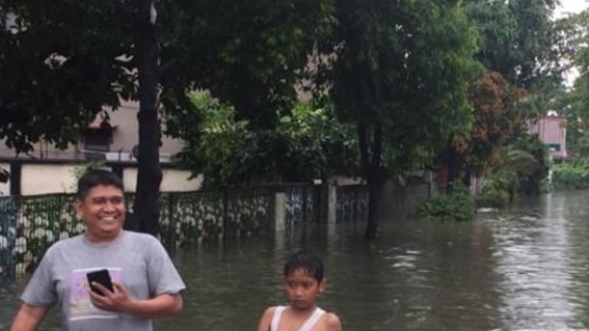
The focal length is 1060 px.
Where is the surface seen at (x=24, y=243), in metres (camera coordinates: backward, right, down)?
(-15.92, -3.84, 1.14)

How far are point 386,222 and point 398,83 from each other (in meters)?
10.6

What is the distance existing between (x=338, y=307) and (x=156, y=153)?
3.05 metres

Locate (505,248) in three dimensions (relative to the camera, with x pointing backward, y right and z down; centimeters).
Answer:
(-2406, 483, 190)

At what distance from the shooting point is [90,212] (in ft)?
16.9

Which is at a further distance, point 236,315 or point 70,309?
point 236,315

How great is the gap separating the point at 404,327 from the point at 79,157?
22.5 m

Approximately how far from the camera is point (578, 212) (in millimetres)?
47927

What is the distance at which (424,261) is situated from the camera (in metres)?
20.5

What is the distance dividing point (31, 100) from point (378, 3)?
6.64 metres

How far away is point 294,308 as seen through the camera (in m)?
5.62

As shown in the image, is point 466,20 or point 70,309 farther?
point 466,20

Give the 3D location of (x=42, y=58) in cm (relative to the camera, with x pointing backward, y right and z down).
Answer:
(-1752, -391, -166)

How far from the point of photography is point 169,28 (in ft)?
49.4

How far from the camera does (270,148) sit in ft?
100

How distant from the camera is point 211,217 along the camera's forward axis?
76.7 ft

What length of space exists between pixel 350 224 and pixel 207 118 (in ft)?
20.8

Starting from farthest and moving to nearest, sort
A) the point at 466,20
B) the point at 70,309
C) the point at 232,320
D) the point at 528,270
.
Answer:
the point at 466,20 → the point at 528,270 → the point at 232,320 → the point at 70,309

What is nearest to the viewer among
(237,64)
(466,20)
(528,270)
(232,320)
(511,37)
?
(232,320)

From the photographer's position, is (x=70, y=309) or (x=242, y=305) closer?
(x=70, y=309)

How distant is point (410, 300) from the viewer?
14.2 metres

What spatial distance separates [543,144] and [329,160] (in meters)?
35.4

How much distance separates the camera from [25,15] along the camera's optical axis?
17.0 m
